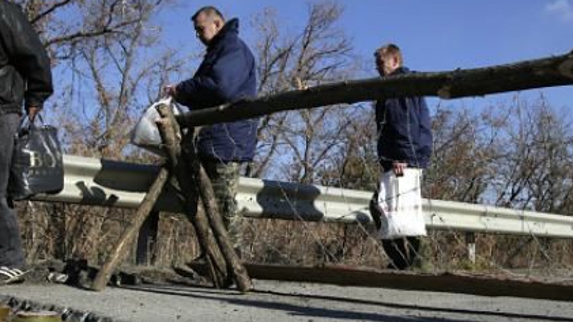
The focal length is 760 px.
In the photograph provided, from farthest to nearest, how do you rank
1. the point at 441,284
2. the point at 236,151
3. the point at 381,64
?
the point at 381,64 > the point at 236,151 > the point at 441,284

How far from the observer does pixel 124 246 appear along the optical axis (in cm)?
478

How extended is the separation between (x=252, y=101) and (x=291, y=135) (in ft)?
46.0

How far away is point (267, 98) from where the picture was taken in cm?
456

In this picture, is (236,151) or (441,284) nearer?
(441,284)

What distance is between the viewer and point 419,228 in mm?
6218

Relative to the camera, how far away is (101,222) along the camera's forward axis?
6.59 m

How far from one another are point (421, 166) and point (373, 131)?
144cm

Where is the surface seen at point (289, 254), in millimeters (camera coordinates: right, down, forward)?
(25, 883, 7133)

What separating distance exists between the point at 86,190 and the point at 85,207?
43.1 inches

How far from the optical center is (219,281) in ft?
16.2

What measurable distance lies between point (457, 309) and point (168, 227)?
4011mm

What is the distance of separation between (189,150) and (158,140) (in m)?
0.45

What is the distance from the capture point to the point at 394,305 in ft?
13.3

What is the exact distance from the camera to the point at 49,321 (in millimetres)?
2727

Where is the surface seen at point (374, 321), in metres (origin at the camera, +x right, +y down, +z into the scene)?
(0.39, 0.70, 3.31)

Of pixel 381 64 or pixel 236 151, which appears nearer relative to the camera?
pixel 236 151

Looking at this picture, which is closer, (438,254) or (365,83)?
(365,83)

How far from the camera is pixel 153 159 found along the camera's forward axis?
8813 mm

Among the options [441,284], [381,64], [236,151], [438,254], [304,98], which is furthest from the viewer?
[438,254]

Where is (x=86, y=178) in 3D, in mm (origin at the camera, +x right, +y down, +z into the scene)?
(-1442, 128, 5451)

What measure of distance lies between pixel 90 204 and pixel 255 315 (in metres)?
2.49

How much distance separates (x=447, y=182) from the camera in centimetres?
877
